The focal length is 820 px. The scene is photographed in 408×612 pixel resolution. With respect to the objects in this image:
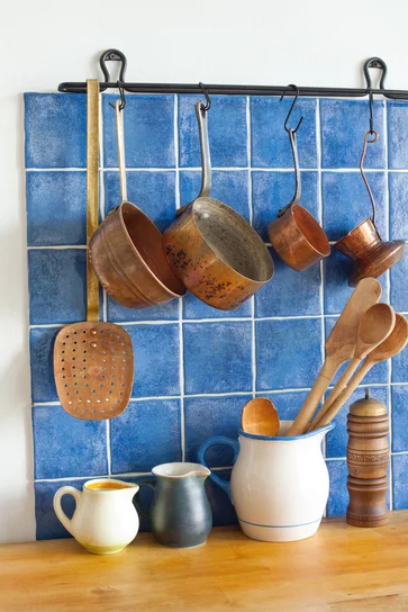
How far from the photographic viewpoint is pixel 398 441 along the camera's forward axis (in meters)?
1.52

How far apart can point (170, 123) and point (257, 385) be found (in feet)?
1.58

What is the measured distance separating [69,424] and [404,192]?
2.40 ft

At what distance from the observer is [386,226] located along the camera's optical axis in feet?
4.90

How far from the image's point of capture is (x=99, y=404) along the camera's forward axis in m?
1.37

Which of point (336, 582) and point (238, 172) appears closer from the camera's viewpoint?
point (336, 582)

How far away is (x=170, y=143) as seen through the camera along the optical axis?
140 cm

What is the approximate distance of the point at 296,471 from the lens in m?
1.33

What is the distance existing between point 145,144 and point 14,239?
273 mm

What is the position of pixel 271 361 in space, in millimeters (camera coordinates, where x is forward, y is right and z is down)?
(1453, 120, 99)

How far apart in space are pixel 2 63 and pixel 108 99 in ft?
0.59

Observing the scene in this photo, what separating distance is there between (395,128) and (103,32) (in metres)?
0.55

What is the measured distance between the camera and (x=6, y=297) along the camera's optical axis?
1.36m

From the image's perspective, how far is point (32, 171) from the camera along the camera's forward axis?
1.35m

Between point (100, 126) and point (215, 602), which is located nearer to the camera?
point (215, 602)

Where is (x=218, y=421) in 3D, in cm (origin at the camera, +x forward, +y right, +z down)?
(144, 3, 20)

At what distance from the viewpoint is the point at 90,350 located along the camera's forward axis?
1.37 metres

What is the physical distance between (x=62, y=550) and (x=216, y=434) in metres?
0.32

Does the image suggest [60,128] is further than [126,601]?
Yes

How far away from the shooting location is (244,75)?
142 cm

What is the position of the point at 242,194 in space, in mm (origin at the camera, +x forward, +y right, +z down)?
(1428, 67, -196)
